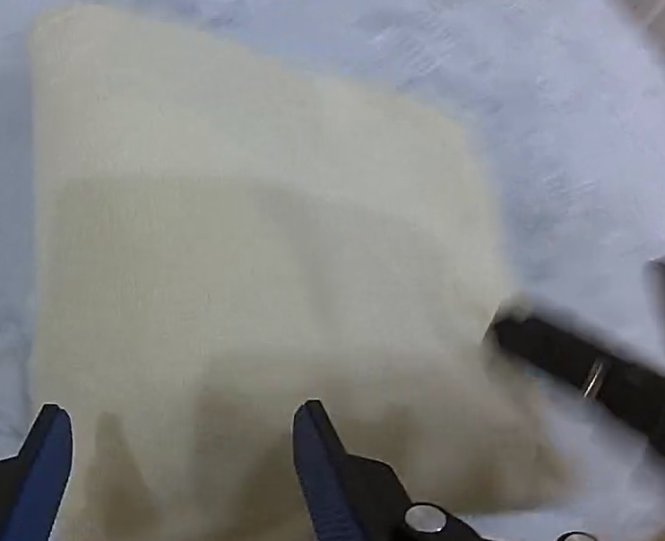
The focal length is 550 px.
> Depth check: is pixel (x=245, y=265) in front of pixel (x=282, y=527) from the camera's point of view? Return a boolean.
false
> What's the distance to pixel (x=202, y=97) from the camera position? No need to be exact. Reply in plain English.
Its depth is about 10 inches.
> Check whether pixel (x=575, y=11) lies at a greater depth than pixel (x=197, y=385). Return a boolean.
true
> Which is closer: pixel (x=68, y=260), pixel (x=630, y=459)? Reply in plain English.
Pixel (x=68, y=260) is closer to the camera.
